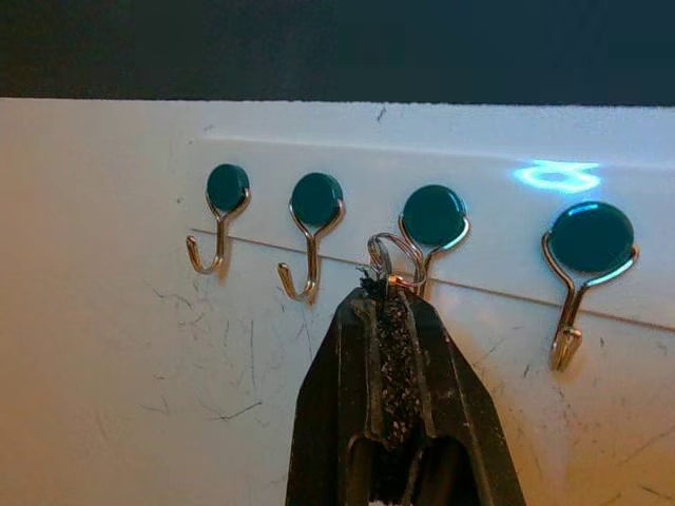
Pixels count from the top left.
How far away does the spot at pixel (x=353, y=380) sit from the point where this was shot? 0.075 meters
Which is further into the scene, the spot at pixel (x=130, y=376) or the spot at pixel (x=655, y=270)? The spot at pixel (x=130, y=376)
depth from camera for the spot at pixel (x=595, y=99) 0.111 meters
